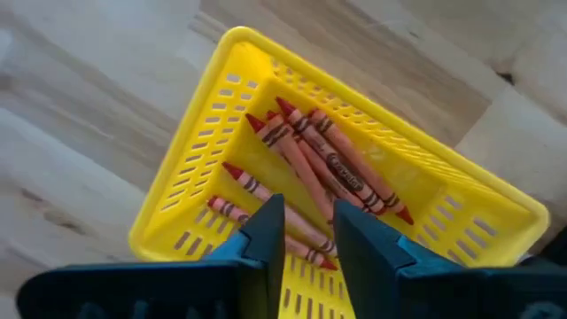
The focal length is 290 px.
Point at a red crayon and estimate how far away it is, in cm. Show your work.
Position in the image: (353, 182)
Edge pixels: (276, 99), (382, 213)
Apparent span = √((382 - 276)² + (213 - 99)²) = 156 px
Actual span ≈ 9.1 cm
Depth = focal length × actual span / apparent span = 290 × 9.1 / 156 = 16.9 cm
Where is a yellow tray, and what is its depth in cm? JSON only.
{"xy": [481, 221], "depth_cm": 14.1}
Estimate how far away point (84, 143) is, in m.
0.182
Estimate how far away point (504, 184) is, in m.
0.116
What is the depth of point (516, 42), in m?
0.156
